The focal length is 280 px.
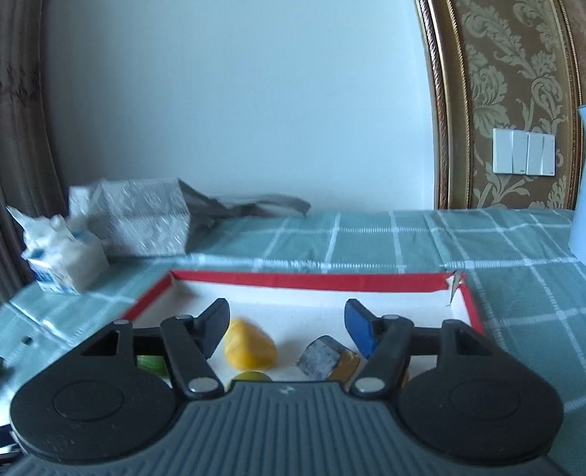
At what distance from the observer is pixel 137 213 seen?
421 millimetres

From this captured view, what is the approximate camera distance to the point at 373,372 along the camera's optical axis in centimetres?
6.2

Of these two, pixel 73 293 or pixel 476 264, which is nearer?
pixel 476 264

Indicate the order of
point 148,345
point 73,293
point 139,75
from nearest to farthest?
point 148,345 → point 73,293 → point 139,75

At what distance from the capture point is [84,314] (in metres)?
0.299

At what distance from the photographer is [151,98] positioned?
643mm

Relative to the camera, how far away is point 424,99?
1.654 feet

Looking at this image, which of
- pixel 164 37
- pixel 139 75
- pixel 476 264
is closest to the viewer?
pixel 476 264

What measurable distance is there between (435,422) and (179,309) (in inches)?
11.94

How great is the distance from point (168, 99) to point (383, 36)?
55.1 centimetres

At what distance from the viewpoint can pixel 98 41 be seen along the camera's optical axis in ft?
1.906

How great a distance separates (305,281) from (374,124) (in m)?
0.433

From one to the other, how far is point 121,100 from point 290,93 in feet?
1.721

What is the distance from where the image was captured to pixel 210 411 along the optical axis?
4.8 centimetres

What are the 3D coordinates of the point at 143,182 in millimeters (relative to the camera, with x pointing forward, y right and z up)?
(398, -236, 87)

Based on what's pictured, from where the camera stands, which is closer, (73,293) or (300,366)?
(300,366)

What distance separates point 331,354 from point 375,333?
96mm

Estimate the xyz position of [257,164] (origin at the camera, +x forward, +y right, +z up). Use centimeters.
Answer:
(66.2, -8.5, 17.6)

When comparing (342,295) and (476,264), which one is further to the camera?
(476,264)

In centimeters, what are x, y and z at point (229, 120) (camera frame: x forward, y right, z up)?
(62.9, -15.1, 28.2)

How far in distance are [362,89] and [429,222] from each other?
1.043 feet

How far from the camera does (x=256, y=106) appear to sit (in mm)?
601

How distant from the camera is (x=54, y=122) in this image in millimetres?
738
